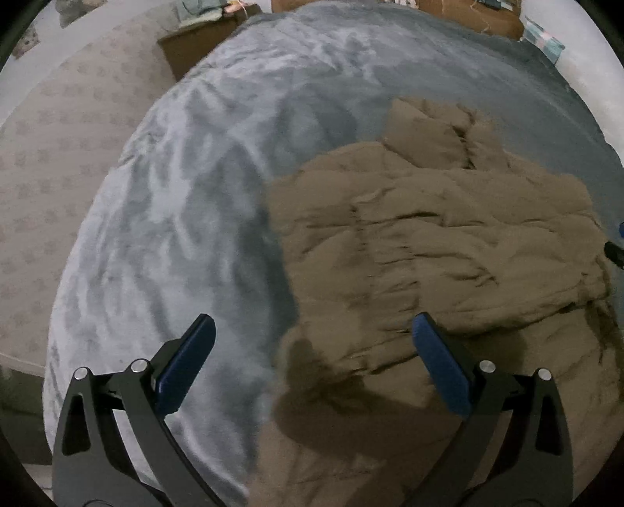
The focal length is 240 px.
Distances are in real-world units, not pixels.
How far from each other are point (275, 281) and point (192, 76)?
0.612m

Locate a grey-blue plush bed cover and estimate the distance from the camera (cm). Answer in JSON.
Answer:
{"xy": [203, 203], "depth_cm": 26.8}

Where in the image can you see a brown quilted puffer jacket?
(436, 249)

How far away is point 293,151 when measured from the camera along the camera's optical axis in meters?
0.299

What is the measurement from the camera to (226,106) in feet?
1.145

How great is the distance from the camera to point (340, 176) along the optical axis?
22.0 centimetres

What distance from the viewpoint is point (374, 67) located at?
42.4 centimetres

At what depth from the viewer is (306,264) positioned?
196 millimetres

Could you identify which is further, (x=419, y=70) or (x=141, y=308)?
(x=419, y=70)

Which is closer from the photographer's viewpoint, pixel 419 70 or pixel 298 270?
pixel 298 270

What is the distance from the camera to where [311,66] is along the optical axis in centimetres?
41.2

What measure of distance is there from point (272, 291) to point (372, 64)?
0.558 metres

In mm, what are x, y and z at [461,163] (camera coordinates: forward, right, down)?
(216, 170, -99)

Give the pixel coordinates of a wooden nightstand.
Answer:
(195, 43)

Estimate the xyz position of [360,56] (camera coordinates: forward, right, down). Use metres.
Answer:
(0.453, 0.129, -0.497)

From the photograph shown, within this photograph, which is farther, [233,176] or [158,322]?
[233,176]

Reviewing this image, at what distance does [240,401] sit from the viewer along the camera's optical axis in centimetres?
17.7

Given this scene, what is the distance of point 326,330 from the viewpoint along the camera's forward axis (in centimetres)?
16.7

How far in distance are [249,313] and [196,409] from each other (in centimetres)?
11.1

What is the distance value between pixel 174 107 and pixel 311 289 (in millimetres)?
473
